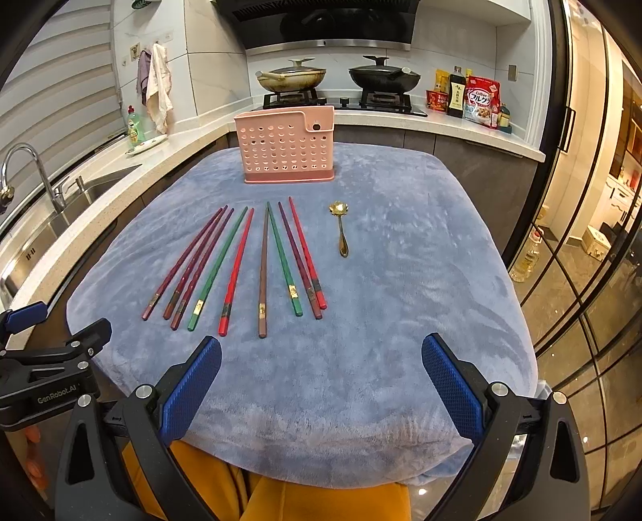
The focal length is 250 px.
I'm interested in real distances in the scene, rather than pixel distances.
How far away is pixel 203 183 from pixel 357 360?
503 millimetres

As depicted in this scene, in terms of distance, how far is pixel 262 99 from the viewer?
119.6 cm

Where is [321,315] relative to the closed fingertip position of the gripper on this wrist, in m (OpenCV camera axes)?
(-0.002, 0.011, 0.127)

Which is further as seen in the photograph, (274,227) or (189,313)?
(274,227)

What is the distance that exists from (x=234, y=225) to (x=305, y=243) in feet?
0.402

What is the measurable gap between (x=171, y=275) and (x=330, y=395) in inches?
10.10

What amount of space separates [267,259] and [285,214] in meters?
0.102

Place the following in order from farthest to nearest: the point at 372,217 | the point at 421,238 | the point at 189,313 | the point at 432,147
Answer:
the point at 432,147
the point at 372,217
the point at 421,238
the point at 189,313

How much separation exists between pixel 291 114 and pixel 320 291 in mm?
315

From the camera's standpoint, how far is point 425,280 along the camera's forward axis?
284mm

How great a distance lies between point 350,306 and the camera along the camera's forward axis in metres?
0.263

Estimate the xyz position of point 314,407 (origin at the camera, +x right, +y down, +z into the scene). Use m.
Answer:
(-0.007, 0.117, 0.187)

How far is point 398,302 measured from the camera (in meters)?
0.264

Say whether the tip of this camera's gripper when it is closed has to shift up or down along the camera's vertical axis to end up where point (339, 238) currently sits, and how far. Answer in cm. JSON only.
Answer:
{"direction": "up", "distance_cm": 7.9}

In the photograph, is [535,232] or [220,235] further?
[535,232]

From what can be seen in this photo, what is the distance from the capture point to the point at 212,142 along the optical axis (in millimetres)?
740

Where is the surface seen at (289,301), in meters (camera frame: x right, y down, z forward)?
(-0.036, 0.036, 0.269)

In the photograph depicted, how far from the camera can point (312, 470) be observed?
148 millimetres

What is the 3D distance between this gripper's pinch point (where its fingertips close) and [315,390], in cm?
9.8

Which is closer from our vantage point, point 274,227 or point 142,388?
point 142,388

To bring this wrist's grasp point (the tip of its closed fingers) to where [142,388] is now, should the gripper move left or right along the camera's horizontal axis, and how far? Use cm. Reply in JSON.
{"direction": "left", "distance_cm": 6.5}

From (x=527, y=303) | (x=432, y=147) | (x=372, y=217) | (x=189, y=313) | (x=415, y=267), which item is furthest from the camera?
(x=527, y=303)

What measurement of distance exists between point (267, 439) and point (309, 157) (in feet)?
1.454

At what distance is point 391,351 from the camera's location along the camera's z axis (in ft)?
0.730

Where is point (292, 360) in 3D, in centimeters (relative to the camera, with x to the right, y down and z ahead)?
(-2.8, 8.5, 21.9)

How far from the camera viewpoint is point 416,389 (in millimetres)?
194

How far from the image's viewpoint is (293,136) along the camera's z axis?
0.403 meters
